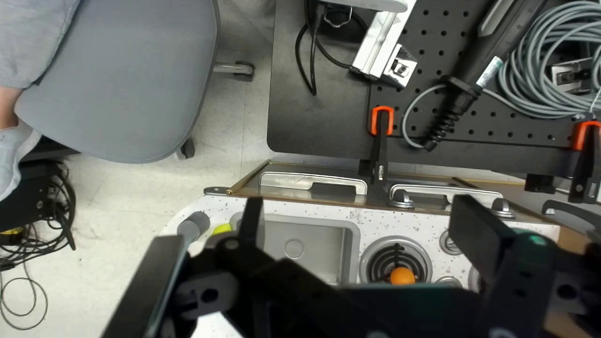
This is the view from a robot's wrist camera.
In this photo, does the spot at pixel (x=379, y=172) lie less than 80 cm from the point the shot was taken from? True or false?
true
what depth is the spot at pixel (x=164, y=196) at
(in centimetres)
Depth: 125.2 cm.
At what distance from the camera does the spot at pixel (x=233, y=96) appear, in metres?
Maybe 1.170 m.
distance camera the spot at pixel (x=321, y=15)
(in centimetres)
About 37.8 cm from the camera.
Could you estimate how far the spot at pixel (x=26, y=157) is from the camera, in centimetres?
I'd say 103.1 cm.
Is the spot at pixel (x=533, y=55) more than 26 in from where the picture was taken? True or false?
false
